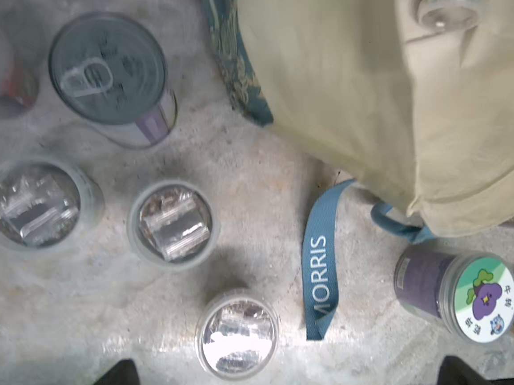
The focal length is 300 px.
Operator: From which side should air be blown at the purple-flower jar to move it away from the photo's middle, left or right?
Robot: Left.
Operator: If the purple-flower jar slid sideways at a constant speed, which way, left or right, would get it out of the photo later?
Robot: Left.
